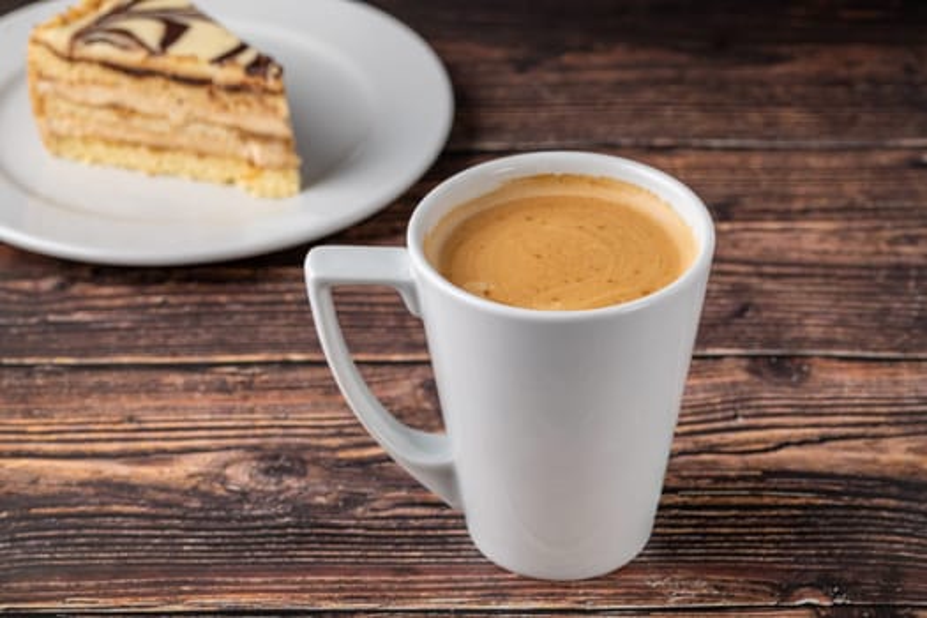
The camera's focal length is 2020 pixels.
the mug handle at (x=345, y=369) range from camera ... 58 centimetres
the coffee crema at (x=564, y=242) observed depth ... 57 centimetres
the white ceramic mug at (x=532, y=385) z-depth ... 54 centimetres
